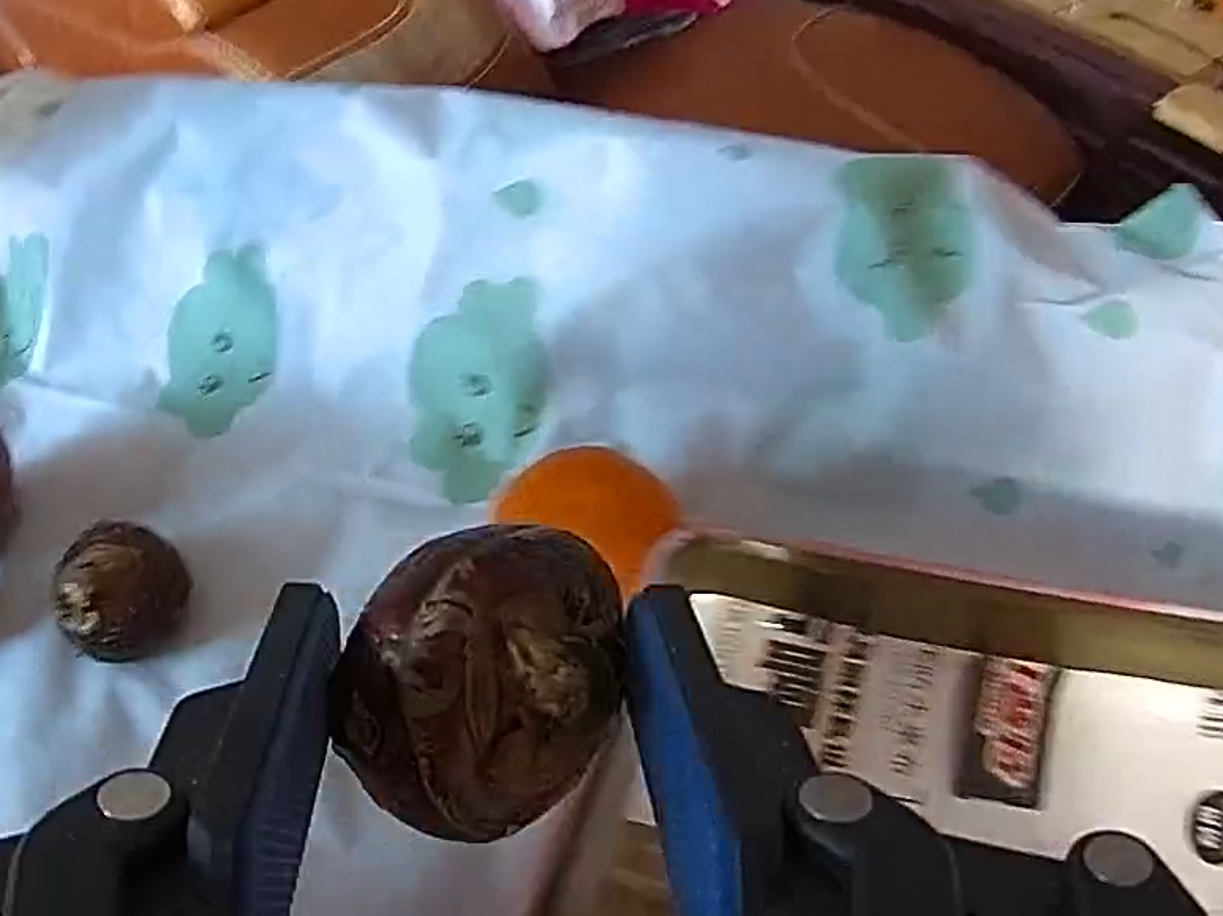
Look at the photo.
**Question:** How wide does the dark brown wrinkled round fruit measure, in inches? Answer in JSON.
**Answer:** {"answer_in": 1.3}

**Question:** Who's farther from the camera here, the dark brown wrinkled round fruit or the gold rectangular metal tin? Answer in JSON.
**Answer:** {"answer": "gold rectangular metal tin"}

